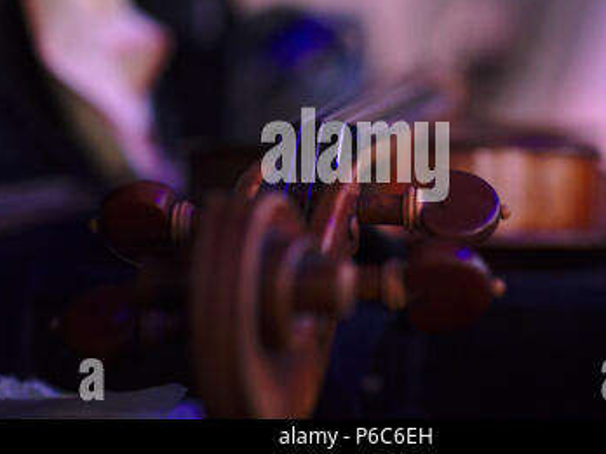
- what depth is the tuning peg at (439, 216) at
- 0.316 meters
- Distance of the tuning peg at (439, 216) relative to the wooden violin at (281, 279)?
- 0.069 meters
- Say whether the wooden violin at (281, 279) is located less than 0.33 meters from the camera that shot this.
- yes
- For this image, is pixel (289, 268) less than 0.1 meters away from the camera?
- no
